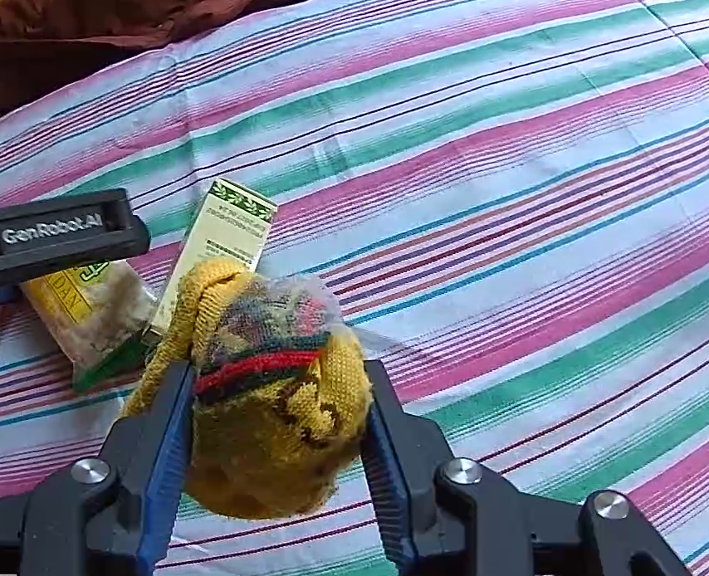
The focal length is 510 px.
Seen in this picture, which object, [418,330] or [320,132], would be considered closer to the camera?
[418,330]

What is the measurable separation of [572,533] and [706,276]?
7.36 inches

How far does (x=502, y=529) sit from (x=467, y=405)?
0.128 m

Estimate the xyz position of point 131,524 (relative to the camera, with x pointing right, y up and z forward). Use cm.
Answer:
(-3.2, -3.7, 6.6)

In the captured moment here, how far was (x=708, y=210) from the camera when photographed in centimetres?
21.4

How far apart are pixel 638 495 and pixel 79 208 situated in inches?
8.99

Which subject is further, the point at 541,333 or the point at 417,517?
the point at 541,333

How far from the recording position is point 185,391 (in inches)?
3.82

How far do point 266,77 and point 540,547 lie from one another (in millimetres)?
283

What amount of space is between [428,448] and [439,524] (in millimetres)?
18

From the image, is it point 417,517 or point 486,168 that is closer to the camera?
point 417,517

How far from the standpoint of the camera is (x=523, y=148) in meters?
0.242

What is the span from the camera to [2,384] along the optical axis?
0.697 feet

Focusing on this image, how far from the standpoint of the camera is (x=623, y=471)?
0.563 ft

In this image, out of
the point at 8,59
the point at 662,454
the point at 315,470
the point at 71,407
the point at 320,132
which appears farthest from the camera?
the point at 8,59

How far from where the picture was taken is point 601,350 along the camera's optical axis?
0.638 ft

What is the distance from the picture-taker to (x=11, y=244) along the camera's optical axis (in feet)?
0.394

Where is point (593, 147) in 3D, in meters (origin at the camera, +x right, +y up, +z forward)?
(0.126, 0.068, 0.237)

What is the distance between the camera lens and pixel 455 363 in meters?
0.201

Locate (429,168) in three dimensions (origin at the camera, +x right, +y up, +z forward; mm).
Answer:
(37, 57, 242)

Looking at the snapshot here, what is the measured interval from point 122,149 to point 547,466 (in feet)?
0.909

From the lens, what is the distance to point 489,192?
23.3 centimetres

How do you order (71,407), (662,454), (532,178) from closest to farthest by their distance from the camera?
(662,454), (71,407), (532,178)
